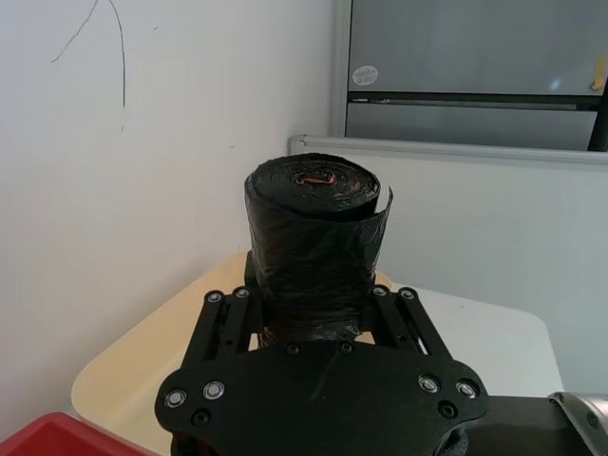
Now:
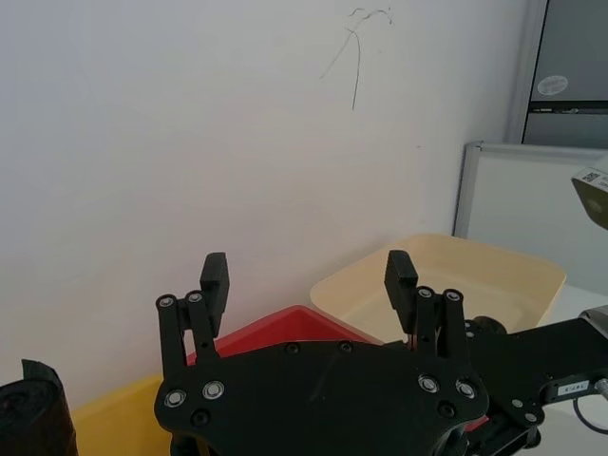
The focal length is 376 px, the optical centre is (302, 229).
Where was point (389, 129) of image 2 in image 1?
[187, 129]
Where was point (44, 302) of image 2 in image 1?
out of view
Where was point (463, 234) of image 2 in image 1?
hidden
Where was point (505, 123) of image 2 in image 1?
[328, 114]
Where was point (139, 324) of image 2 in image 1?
out of view
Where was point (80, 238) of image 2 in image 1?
out of view
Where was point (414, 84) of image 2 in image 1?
[214, 71]
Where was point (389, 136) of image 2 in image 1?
[189, 137]
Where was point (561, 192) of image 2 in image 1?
[383, 184]
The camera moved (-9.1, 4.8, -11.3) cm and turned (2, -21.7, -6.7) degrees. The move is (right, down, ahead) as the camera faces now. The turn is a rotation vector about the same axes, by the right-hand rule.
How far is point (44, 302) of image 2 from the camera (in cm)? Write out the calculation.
In image 1: out of view, so can't triangulate
Estimated depth ≈ 31.4 cm
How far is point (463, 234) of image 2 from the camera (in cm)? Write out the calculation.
In image 1: hidden, so can't triangulate
Estimated depth ≈ 93.4 cm
